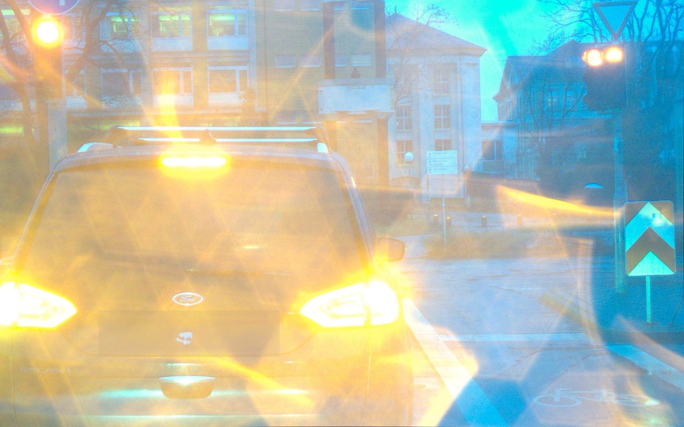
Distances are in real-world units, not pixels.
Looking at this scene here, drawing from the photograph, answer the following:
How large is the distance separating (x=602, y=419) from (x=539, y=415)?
63 centimetres

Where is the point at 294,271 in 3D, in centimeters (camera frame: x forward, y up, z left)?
(476, -24, 18)

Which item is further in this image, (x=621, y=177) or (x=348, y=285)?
(x=621, y=177)

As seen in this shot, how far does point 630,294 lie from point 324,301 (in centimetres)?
822

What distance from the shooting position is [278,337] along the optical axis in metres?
4.74

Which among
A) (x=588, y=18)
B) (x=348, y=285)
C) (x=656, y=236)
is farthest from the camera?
(x=588, y=18)

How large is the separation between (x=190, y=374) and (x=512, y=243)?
8.36 m

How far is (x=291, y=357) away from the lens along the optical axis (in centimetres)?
471

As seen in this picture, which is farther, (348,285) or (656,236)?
(656,236)

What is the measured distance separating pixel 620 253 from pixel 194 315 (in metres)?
8.47

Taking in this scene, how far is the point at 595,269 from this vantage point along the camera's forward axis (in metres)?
12.5

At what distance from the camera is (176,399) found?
467 centimetres

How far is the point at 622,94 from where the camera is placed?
12.4 m

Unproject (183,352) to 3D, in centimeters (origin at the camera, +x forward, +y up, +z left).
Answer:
(470, -55, 60)

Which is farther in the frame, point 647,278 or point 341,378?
point 647,278

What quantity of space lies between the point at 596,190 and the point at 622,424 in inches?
93.5

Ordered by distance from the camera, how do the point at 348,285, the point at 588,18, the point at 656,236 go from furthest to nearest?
the point at 588,18 → the point at 656,236 → the point at 348,285

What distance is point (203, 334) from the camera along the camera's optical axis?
15.6ft

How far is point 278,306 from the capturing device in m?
4.77

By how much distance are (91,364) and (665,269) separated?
8.80 metres

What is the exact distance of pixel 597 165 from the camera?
1250 cm

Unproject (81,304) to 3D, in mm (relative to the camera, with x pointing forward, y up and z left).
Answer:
(4728, -367, 1000)

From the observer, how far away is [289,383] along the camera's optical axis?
4.61m
